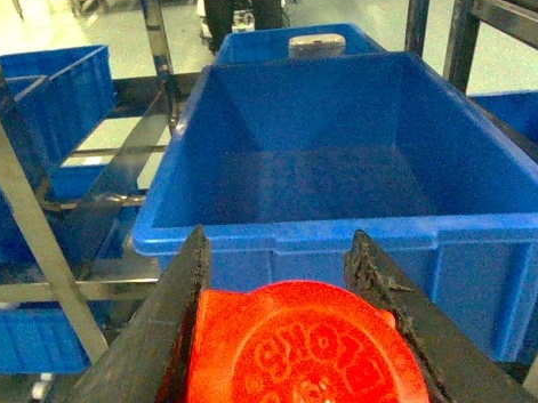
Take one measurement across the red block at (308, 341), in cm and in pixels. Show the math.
Real size ≈ 3.2 cm
Edge pixels: (193, 341), (406, 341)
Apparent size = 406 - 193 = 213 px
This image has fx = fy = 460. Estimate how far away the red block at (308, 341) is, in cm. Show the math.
Distance = focal length * real size / apparent size = 460 * 3.2 / 213 = 6.9 cm
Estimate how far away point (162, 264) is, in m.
0.384
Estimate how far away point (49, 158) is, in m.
0.851
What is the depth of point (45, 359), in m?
0.911
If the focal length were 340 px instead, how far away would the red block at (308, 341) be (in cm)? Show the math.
Distance = focal length * real size / apparent size = 340 * 3.2 / 213 = 5.1 cm
